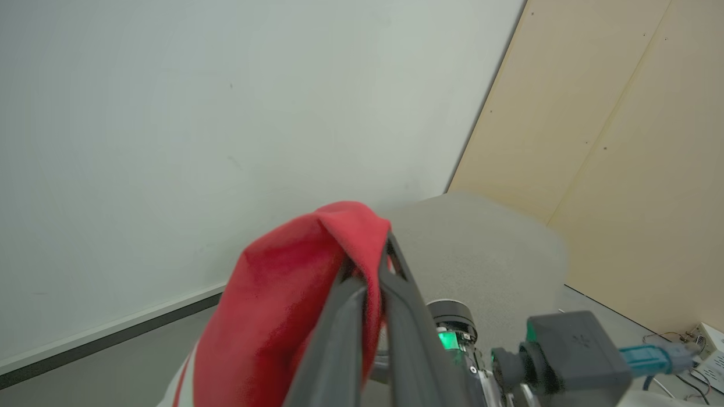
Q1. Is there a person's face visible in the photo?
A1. No, there isn't.

Q2. What's the camera depth reading for the beige panel at pixel (622, 139), in m?
A2. Around 1.090 metres.

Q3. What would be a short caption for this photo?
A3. Gripper holding up red fabric

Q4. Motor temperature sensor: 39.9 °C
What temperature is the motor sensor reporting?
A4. 39.9 °C

Q5. How far off is the beige panel at pixel (622, 139) from the spot at (488, 154), in m?
A5. Around 0.549 metres.

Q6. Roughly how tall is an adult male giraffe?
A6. An adult male giraffe is usually about 5 to 5.5 metres tall.

Q7. Can you tell me whether the spot at (59, 300) or the spot at (159, 289) is closer to the camera?
A7. The spot at (59, 300).

Q8. The spot at (231, 112) — depth, in m?
A8. Around 0.617 metres.

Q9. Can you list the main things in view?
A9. Red cloth, gripper fingers, grey rounded surface, dark box-shaped device, cables, white wall, beige panels

